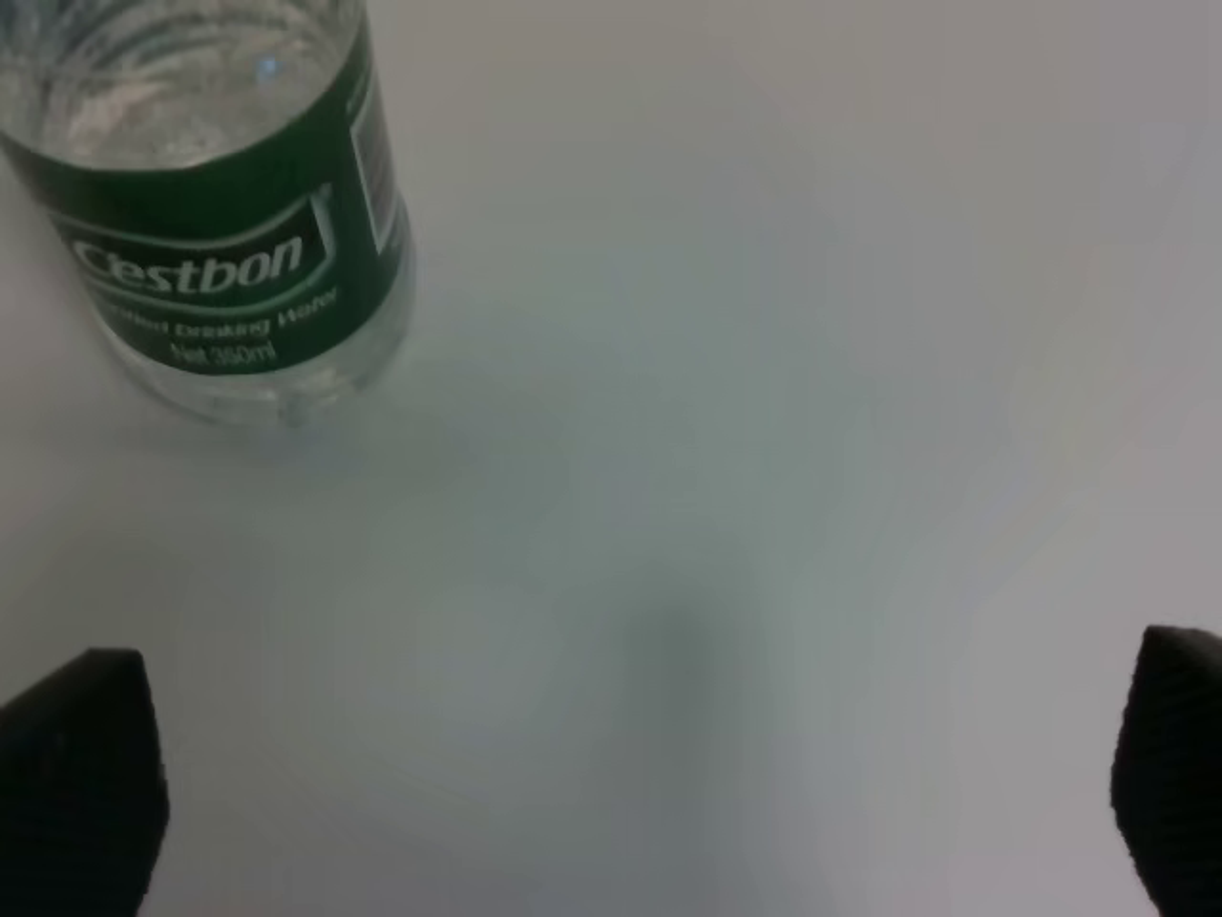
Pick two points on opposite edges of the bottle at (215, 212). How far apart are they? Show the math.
Actual size: about 5.7 cm
Opposite edges: (46, 212), (405, 212)
Size in the image = 405 - 46 = 359 px
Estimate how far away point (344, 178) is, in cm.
17.0
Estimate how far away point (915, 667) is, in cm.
20.4
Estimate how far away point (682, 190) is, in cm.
25.2
